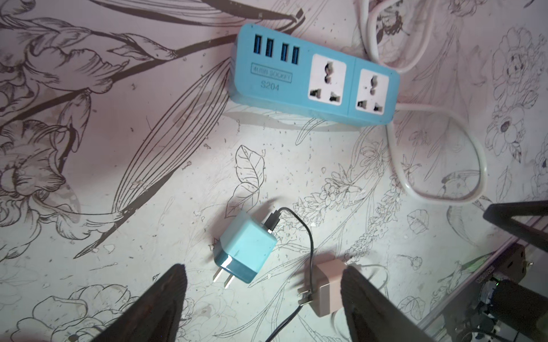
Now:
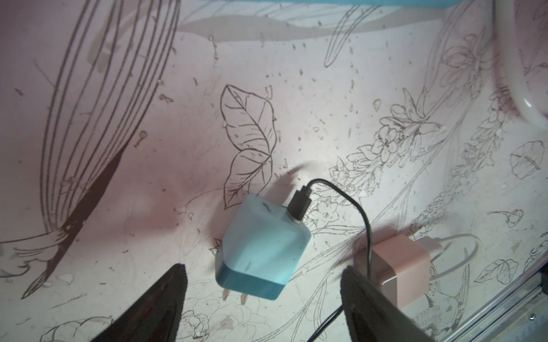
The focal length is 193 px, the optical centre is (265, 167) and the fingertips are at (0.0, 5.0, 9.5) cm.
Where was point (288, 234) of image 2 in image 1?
[264, 237]
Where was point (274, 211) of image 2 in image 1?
[257, 223]
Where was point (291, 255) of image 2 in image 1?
[264, 252]
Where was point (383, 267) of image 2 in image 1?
[321, 276]
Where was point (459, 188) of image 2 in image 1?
[376, 233]
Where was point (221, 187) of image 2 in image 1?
[225, 203]
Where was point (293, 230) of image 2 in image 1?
[267, 235]
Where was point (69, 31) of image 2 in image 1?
[168, 106]
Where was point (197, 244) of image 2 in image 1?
[201, 239]
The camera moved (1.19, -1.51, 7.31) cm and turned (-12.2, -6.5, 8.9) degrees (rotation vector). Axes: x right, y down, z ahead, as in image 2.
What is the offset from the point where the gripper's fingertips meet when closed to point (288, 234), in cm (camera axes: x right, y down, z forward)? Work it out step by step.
Match in image 1: (264, 237)
Lens distortion: small, but non-square pixels can throw off triangulation
Depth ≈ 10.2 cm
Right of the camera ≈ 1.3 cm
Down from the camera ≈ 3.3 cm
Offset = (right, down, depth) − fingertips = (1.3, 3.3, 10.2) − (0.0, 5.0, 9.5) = (1.3, -1.7, 0.7) cm
Between the fingers? maybe
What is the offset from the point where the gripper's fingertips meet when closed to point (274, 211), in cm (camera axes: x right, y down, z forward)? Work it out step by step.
Match in image 1: (257, 223)
Lens distortion: small, but non-square pixels can throw off triangulation
Depth ≈ 10.8 cm
Right of the camera ≈ 0.5 cm
Down from the camera ≈ 2.3 cm
Offset = (right, down, depth) − fingertips = (0.5, 2.3, 10.8) − (0.0, 5.0, 9.5) = (0.5, -2.7, 1.3) cm
Between the fingers? no
